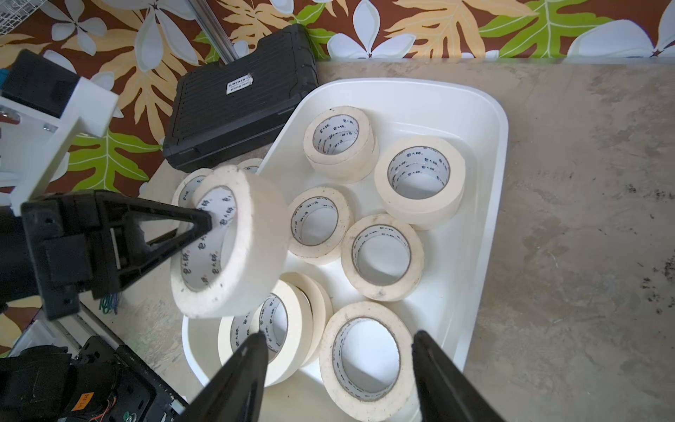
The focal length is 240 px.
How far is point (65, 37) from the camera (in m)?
0.467
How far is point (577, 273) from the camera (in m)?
0.288
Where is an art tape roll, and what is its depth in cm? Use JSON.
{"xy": [420, 155], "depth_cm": 35.2}
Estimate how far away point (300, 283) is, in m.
0.339
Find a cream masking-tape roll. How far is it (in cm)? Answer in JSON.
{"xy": [380, 224], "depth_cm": 34.2}
